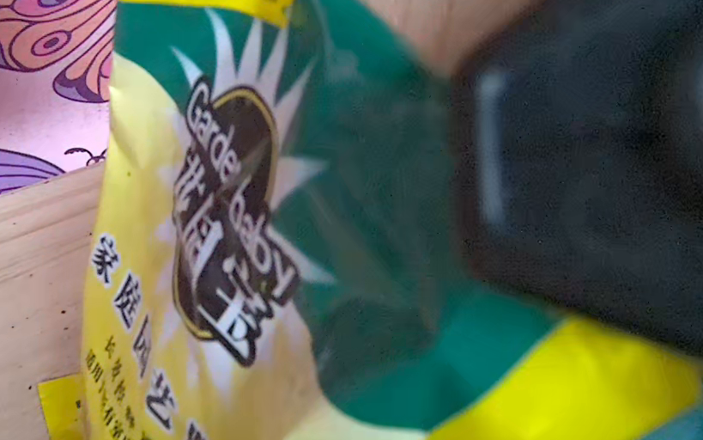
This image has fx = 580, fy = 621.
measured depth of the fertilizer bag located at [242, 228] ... 0.101 metres
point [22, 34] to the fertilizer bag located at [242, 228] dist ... 0.385 metres
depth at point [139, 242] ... 0.125 metres
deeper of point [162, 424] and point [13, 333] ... point [13, 333]
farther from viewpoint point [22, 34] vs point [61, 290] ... point [22, 34]
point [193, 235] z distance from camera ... 0.111 metres
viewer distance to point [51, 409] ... 0.172 metres
